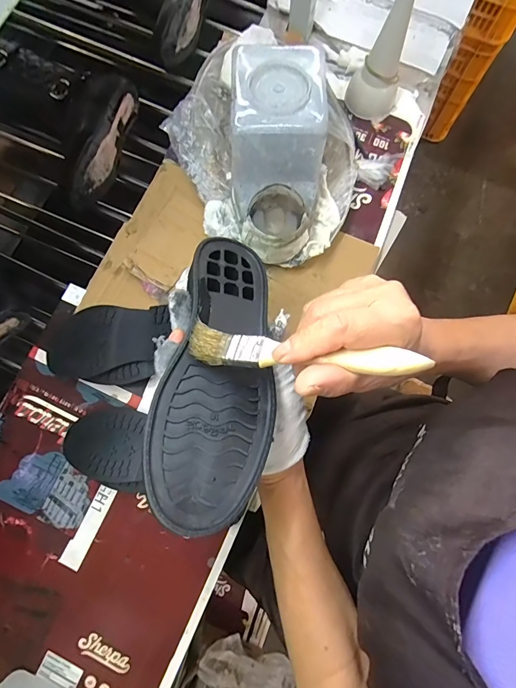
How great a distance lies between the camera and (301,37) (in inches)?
22.02

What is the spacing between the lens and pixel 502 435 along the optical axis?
21.9cm

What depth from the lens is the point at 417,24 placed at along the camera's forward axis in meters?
0.574

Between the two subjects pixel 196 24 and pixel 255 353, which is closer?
pixel 255 353

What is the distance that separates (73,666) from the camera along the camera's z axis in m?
0.408

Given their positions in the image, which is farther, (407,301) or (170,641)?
(170,641)

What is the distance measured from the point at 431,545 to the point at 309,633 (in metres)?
0.149

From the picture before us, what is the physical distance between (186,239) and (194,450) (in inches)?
13.09

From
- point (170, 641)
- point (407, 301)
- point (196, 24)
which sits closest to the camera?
point (407, 301)

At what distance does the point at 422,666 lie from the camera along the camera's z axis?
195 millimetres

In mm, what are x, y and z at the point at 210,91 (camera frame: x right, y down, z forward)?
(-66, -352, 515)

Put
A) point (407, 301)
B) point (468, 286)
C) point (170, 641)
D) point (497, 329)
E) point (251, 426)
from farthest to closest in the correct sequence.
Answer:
point (468, 286)
point (170, 641)
point (497, 329)
point (251, 426)
point (407, 301)

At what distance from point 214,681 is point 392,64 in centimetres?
125.7

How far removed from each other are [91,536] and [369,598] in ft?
1.101

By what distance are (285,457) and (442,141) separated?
159.1 cm

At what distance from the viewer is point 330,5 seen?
58.8 cm

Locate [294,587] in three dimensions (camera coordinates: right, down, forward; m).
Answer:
(0.028, 0.187, 0.285)

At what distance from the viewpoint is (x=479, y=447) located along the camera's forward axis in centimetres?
22.1

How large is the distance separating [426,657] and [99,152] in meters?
0.622

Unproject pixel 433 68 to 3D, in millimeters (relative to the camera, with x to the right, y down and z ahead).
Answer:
(263, -414, 557)

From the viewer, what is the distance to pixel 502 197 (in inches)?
54.37

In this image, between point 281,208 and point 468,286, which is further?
point 468,286

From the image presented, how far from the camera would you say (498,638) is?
172 mm
